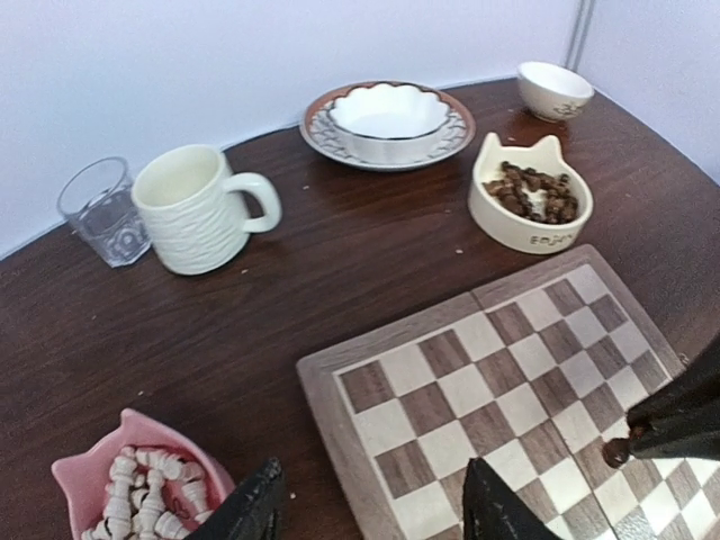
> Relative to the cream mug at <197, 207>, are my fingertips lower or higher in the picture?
lower
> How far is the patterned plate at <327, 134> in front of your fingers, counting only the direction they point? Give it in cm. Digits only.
38
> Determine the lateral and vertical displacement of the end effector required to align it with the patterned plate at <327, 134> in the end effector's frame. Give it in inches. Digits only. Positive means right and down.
[-2, -3]
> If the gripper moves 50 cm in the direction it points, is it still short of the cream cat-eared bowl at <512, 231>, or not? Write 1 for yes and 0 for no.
0
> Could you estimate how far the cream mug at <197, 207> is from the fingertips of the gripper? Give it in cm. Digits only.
26
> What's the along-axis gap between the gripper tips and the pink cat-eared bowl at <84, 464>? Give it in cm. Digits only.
6
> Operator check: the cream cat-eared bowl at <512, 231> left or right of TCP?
right
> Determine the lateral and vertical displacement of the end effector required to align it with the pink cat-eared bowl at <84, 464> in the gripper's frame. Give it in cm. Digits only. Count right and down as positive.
[-20, 11]
